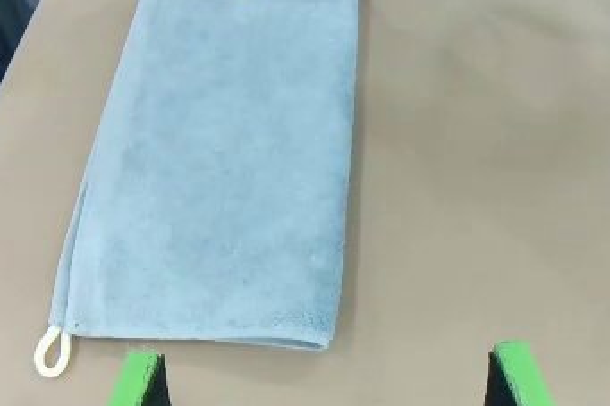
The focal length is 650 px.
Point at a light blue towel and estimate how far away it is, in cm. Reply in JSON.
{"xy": [208, 231], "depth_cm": 40.5}
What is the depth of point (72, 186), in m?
0.42
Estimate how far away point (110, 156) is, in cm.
42.5
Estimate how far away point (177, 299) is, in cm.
38.4
